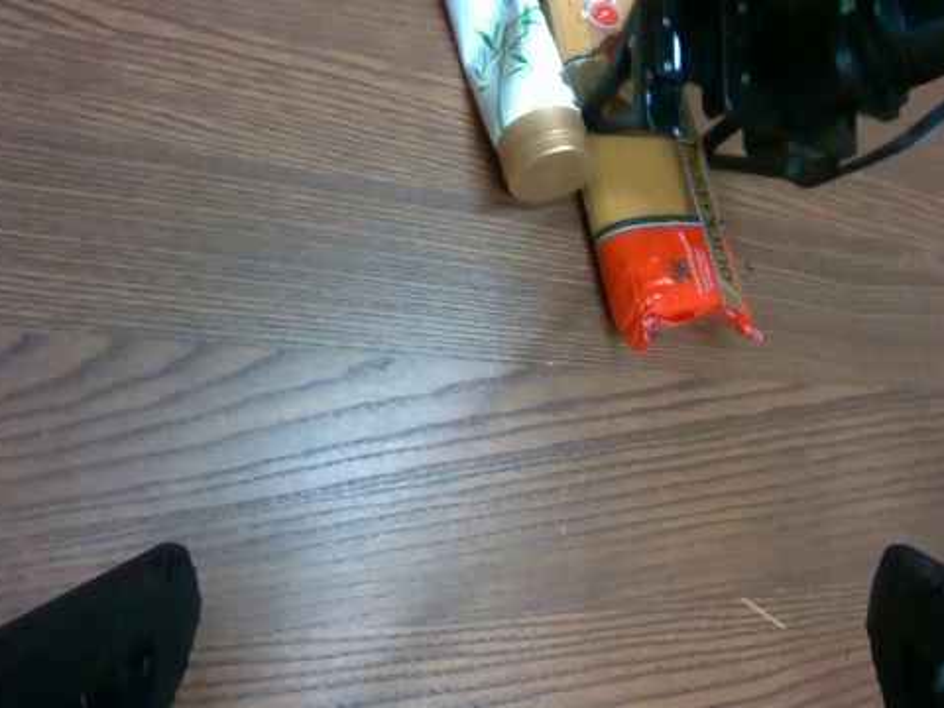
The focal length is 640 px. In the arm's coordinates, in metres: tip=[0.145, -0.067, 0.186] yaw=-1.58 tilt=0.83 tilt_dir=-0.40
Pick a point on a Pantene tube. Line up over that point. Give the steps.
Pantene tube: at (528, 105)
Spot straight below the gripper: (339, 557)
Offset right in the image ≈ 0.066 m
Offset up in the image ≈ 0.215 m
Image right, in the arm's axes = (cos(yaw), sin(yaw)) = (cos(-1.58), sin(-1.58)) = (-0.009, -1.000)
Image up, in the arm's axes = (-sin(yaw), cos(yaw)) = (1.000, -0.009)
Move = offset right × image right + offset up × image up = 0.066 × (-0.009, -1.000) + 0.215 × (1.000, -0.009) = (0.214, -0.068) m
Goal = tip + move = (0.145, -0.067) + (0.214, -0.068) = (0.359, -0.135) m
Length of the move = √(0.214² + (-0.068)²) = 0.225 m
Already lined up (within 0.02 m)? 0.225 ≥ 0.02, so no
